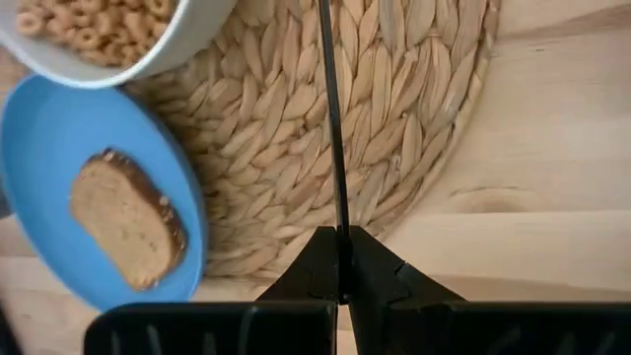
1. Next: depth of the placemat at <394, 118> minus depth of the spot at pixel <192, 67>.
-3.7 cm
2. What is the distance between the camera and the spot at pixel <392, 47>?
16.4 cm
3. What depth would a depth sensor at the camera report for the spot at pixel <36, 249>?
27.6 cm
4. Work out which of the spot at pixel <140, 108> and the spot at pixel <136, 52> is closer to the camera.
the spot at pixel <136, 52>
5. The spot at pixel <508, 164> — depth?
16.7 cm
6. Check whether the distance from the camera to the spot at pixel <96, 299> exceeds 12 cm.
yes
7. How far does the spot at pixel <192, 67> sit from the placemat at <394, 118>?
13.5 cm
